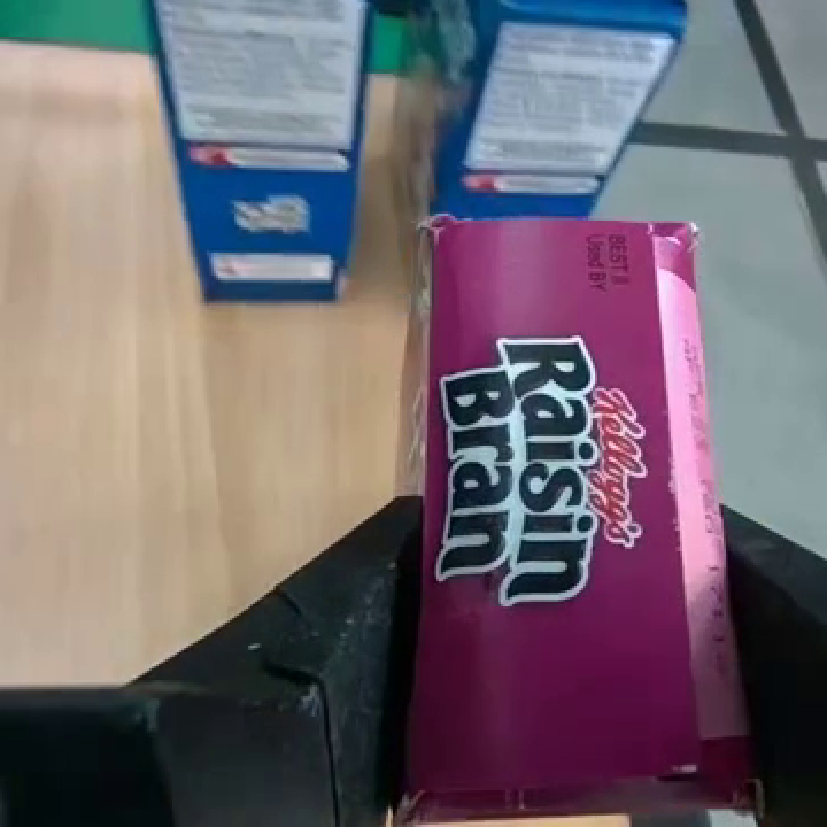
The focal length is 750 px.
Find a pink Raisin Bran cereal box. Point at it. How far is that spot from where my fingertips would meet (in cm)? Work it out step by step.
Where the fingertips would meet: pixel (571, 537), depth ≈ 10.9 cm
Pink Raisin Bran cereal box: pixel (577, 692), depth ≈ 7.9 cm
Ahead = object depth - fingertip depth = 7.9 - 10.9 = -3.0 cm
Right of the fingertips ≈ -0.2 cm
Down from the fingertips ≈ 1.1 cm
Distance = √(ahead² + right² + down²) = √((-3.0)² + (-0.2)² + 1.1²) = 3.2 cm
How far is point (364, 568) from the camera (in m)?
0.081
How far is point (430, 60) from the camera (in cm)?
20.0
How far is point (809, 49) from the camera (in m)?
2.023
